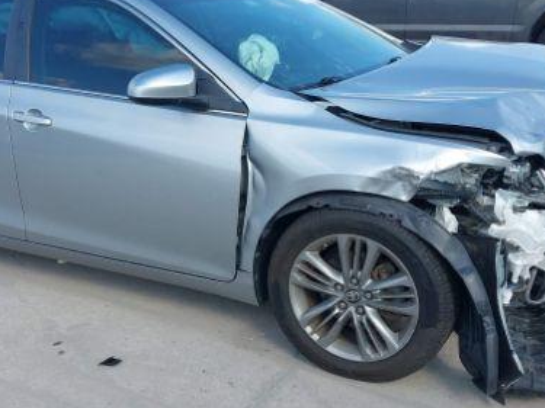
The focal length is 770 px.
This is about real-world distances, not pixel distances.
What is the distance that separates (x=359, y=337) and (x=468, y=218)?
671 mm

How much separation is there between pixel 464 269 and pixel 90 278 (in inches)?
92.2

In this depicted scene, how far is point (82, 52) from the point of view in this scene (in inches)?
149

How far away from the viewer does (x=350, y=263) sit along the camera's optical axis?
3.21 m

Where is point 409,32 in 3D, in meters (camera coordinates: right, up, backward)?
(1.69, 2.14, -9.81)

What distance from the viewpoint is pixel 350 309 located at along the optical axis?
3.27 m

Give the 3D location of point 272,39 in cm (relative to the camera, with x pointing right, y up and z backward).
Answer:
(0, 81, -383)

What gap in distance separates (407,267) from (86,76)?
182 cm

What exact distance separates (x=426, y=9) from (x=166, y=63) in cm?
675

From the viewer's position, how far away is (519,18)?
9205 millimetres

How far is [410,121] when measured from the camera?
3.14 m

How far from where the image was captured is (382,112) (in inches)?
126

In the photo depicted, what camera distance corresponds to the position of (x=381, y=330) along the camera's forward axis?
3.23 meters

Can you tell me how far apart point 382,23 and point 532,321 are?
7.08 metres

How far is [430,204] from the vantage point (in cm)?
313

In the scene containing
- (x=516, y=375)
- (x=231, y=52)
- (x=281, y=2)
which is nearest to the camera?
(x=516, y=375)

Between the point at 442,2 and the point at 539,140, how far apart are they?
6836 mm

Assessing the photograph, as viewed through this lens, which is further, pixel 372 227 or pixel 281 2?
pixel 281 2

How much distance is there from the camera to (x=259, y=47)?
12.2ft

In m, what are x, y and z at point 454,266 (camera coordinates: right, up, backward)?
(0.69, -0.24, -2.98)

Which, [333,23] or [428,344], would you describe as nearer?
[428,344]

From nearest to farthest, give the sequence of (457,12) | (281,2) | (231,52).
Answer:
(231,52), (281,2), (457,12)

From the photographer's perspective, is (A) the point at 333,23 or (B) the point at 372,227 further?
(A) the point at 333,23
